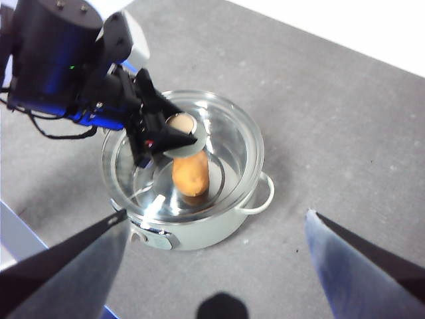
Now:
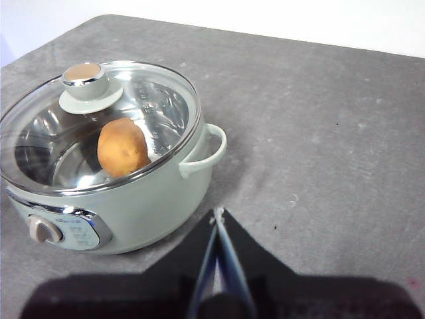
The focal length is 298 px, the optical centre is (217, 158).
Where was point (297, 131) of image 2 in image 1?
[333, 162]
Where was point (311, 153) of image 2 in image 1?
[341, 187]
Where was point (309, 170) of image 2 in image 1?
[335, 204]
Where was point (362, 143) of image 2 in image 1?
[388, 186]
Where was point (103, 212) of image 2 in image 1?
[177, 233]
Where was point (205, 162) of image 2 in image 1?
[255, 210]
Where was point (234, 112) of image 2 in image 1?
[282, 130]
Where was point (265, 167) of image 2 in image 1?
[299, 193]
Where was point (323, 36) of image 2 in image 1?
[385, 54]
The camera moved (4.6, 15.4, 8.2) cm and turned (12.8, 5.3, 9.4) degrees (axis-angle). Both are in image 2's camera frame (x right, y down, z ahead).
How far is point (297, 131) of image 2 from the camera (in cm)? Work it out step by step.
In image 1: (333, 162)
Lens distortion: small
Corrected for the turn = (333, 162) rotated by (-12.8, -5.3, -9.4) degrees = (309, 212)
Parallax in y = 212 - 131 = 81 px
Pixels from centre = 212 - 158 = 54 px
Depth = (focal length * move down - pixels from centre * move ahead) / parallax = (298 * 15.4 - 54 * 8.2) / 81 = (4589.2 - 442.8) / 81 = 4146.4 / 81 = 51.2 cm
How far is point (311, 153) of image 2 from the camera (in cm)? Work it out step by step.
In image 1: (341, 187)
Lens distortion: small
Corrected for the turn = (341, 187) rotated by (-12.8, -5.3, -9.4) degrees = (322, 235)
Parallax in y = 235 - 153 = 82 px
Pixels from centre = 235 - 158 = 77 px
Depth = (focal length * move down - pixels from centre * move ahead) / parallax = (298 * 15.4 - 77 * 8.2) / 82 = (4589.2 - 631.4) / 82 = 3957.8 / 82 = 48.3 cm
